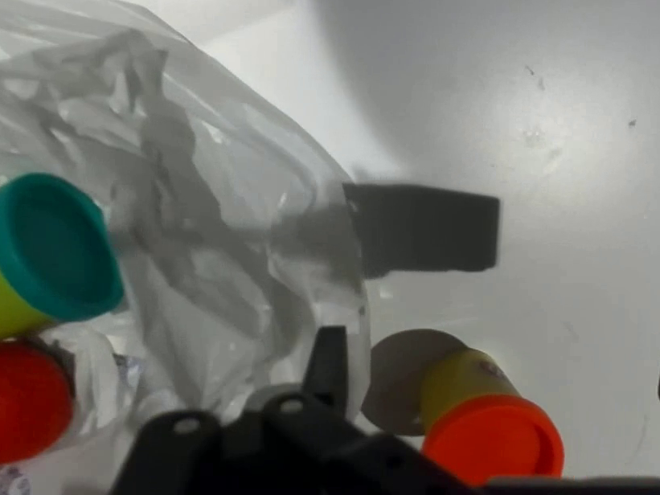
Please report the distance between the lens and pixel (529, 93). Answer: 8.3 inches
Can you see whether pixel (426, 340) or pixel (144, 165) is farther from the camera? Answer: pixel (426, 340)
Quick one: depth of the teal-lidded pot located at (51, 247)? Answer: 7.7 inches
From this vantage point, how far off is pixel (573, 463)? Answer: 10.4 inches
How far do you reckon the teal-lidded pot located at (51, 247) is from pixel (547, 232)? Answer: 7.0 inches
